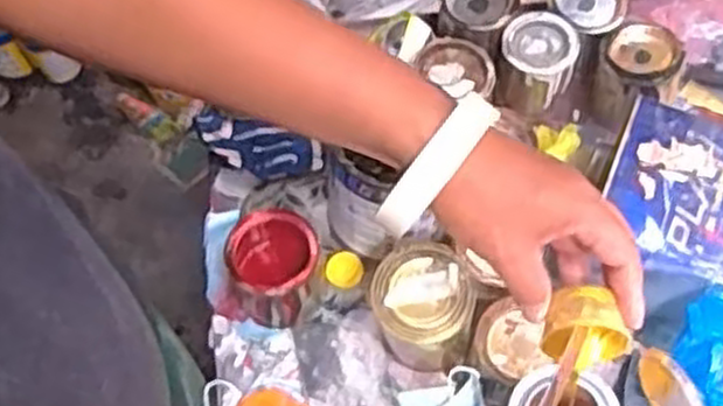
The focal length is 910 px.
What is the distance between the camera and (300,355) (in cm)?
73.0

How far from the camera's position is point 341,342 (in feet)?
2.415

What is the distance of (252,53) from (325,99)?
1.64 inches

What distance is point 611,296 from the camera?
0.486 m

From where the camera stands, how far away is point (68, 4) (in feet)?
1.400

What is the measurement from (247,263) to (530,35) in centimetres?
32.5

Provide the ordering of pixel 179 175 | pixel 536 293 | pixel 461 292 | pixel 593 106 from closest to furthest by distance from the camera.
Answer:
pixel 536 293
pixel 461 292
pixel 593 106
pixel 179 175

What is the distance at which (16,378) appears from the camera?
0.326 m

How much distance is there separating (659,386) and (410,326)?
19.9 cm

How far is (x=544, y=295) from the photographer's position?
495mm

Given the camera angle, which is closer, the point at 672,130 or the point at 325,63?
the point at 325,63

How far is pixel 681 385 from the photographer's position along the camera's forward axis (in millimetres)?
459

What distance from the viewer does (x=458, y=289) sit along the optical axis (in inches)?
24.98

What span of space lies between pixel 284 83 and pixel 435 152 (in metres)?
0.082

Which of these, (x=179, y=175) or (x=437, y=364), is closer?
(x=437, y=364)

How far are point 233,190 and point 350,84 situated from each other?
38.8cm

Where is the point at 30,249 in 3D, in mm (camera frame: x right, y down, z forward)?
(-127, 18, 358)

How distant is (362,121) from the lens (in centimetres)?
45.5

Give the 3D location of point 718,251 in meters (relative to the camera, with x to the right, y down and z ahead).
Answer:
(0.258, 0.035, 0.640)

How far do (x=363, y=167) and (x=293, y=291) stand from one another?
110 mm

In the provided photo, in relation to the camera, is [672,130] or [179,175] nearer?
[672,130]

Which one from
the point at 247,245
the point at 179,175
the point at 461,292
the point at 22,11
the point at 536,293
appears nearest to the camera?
the point at 22,11

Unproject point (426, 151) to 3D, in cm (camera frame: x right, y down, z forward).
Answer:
(3.3, -2.6, 45.5)
